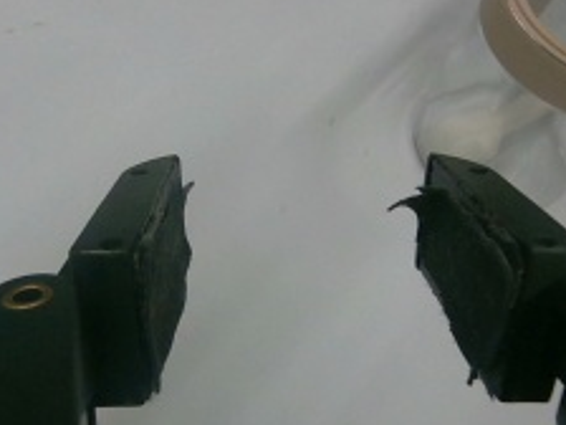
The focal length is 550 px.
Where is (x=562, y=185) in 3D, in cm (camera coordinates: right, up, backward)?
(13.5, 1.3, -26.9)

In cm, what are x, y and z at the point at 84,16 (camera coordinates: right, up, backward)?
(-10.2, 10.0, -27.7)

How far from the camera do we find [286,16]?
0.964ft

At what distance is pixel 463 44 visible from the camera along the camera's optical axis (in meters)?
0.302

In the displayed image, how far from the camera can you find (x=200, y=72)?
10.68 inches

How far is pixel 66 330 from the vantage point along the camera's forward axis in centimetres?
6.8

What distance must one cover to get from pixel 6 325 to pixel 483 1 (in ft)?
0.696

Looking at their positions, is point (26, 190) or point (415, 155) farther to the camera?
point (415, 155)

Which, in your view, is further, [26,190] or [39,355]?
[26,190]

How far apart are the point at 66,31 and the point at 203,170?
0.344 ft

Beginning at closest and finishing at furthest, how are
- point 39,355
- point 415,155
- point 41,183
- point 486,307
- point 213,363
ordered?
point 39,355, point 486,307, point 213,363, point 41,183, point 415,155

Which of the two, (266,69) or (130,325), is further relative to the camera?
(266,69)

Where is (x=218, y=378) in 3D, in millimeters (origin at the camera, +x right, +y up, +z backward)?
(-25, -64, -211)

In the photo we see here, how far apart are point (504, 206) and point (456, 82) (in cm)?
22.0

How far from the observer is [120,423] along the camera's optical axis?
200 millimetres

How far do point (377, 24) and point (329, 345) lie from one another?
17.8 cm

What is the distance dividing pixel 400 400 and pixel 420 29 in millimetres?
197

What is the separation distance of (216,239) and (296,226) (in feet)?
0.118

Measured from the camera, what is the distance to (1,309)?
0.072 metres

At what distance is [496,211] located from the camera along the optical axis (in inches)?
3.44

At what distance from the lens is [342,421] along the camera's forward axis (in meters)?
0.211

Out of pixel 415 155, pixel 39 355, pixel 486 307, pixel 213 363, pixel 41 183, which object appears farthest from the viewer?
pixel 415 155

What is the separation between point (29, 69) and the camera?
10.19 inches
